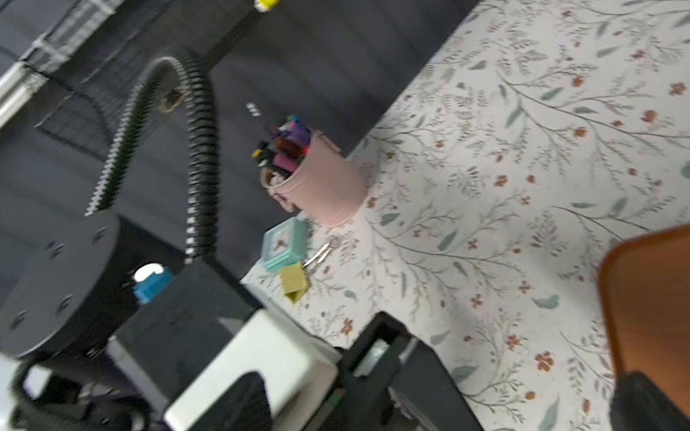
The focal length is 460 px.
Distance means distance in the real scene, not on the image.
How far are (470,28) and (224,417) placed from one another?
0.711 meters

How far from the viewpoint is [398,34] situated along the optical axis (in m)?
0.754

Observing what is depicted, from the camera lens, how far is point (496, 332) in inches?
17.57

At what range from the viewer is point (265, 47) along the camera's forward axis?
0.698m

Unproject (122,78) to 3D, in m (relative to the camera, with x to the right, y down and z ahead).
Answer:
(-0.276, -0.170, 0.645)

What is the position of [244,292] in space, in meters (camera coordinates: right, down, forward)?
(-0.025, 0.018, 0.135)

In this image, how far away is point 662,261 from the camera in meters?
0.352

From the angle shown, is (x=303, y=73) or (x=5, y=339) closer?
(x=5, y=339)

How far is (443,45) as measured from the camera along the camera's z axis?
0.721 metres

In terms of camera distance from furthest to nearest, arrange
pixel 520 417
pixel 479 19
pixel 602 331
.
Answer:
1. pixel 479 19
2. pixel 520 417
3. pixel 602 331

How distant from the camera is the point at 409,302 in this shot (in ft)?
1.780

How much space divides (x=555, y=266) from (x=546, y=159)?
4.83 inches

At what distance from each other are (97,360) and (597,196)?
410 millimetres

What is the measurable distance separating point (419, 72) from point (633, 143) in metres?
0.455

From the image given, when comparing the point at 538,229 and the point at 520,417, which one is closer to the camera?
the point at 520,417

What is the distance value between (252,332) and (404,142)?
22.94 inches

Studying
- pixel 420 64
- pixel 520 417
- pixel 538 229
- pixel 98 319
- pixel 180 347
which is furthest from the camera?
pixel 420 64

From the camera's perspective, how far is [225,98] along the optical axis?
0.717m

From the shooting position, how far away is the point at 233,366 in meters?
0.123

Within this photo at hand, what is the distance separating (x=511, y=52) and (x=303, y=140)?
314 mm

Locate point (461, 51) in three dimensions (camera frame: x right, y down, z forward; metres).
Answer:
(0.184, -0.243, 0.682)

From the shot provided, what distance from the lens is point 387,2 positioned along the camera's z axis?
28.37 inches

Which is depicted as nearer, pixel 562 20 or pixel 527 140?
pixel 527 140
